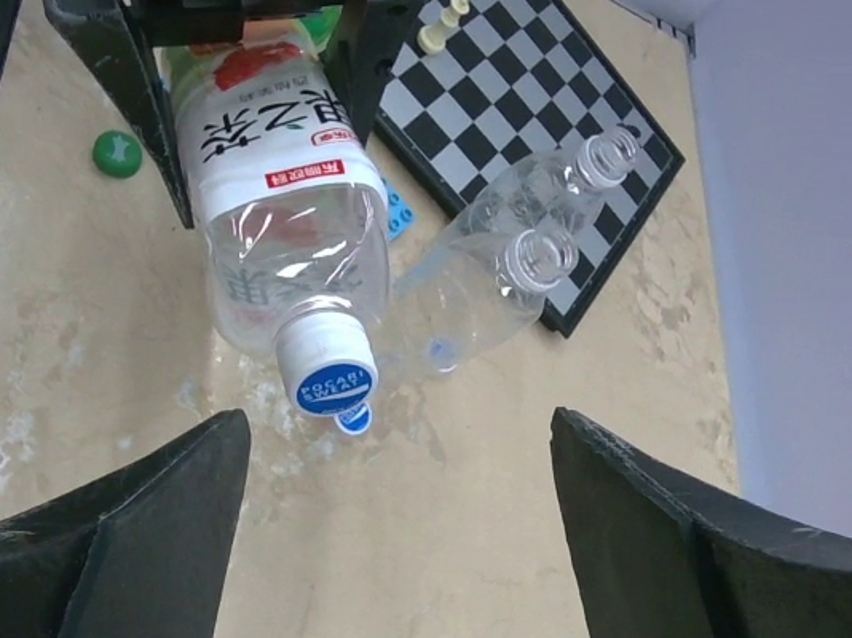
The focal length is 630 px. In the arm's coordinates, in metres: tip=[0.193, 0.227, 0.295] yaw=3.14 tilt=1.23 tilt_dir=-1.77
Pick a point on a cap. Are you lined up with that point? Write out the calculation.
Cap: at (323, 348)
Going straight down, the gripper lands at: (180, 499)
Offset right in the image ≈ -0.004 m
Offset up in the image ≈ 0.029 m
Image right, in the arm's axes = (cos(yaw), sin(yaw)) = (cos(3.14), sin(3.14)) = (-1.000, 0.002)
Image up, in the arm's axes = (-sin(yaw), cos(yaw)) = (-0.002, -1.000)
Move = offset right × image right + offset up × image up = -0.004 × (-1.000, 0.002) + 0.029 × (-0.002, -1.000) = (0.004, -0.029) m
Goal = tip + move = (0.193, 0.227) + (0.004, -0.029) = (0.197, 0.198) m
Distance to move = √(0.004² + (-0.029)²) = 0.029 m
Lined up (within 0.02 m)? 0.029 ≥ 0.02, so no
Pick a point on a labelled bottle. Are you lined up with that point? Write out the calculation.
Labelled bottle: at (287, 192)
Going straight down, the gripper lands at: (180, 499)
Offset right in the image ≈ -0.016 m (as if seen from straight overhead; perspective puts the point's pixel right of the landing spot)
Offset up in the image ≈ 0.084 m
Image right, in the arm's axes = (cos(yaw), sin(yaw)) = (cos(3.14), sin(3.14)) = (-1.000, 0.002)
Image up, in the arm's axes = (-sin(yaw), cos(yaw)) = (-0.002, -1.000)
Move = offset right × image right + offset up × image up = -0.016 × (-1.000, 0.002) + 0.084 × (-0.002, -1.000) = (0.016, -0.084) m
Goal = tip + move = (0.193, 0.227) + (0.016, -0.084) = (0.209, 0.143) m
Distance to move = √(0.016² + (-0.084)²) = 0.086 m
Lined up (within 0.02 m)? 0.086 ≥ 0.02, so no
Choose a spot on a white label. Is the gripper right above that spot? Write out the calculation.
White label: at (262, 125)
Going straight down, the gripper lands at: (180, 499)
Offset right in the image ≈ -0.023 m (as if seen from straight overhead; perspective puts the point's pixel right of the landing spot)
Offset up in the image ≈ 0.118 m
Image right, in the arm's axes = (cos(yaw), sin(yaw)) = (cos(3.14), sin(3.14)) = (-1.000, 0.002)
Image up, in the arm's axes = (-sin(yaw), cos(yaw)) = (-0.002, -1.000)
Move = offset right × image right + offset up × image up = -0.023 × (-1.000, 0.002) + 0.118 × (-0.002, -1.000) = (0.023, -0.118) m
Goal = tip + move = (0.193, 0.227) + (0.023, -0.118) = (0.216, 0.109) m
Distance to move = √(0.023² + (-0.118)²) = 0.120 m
Lined up (within 0.02 m)? 0.120 ≥ 0.02, so no
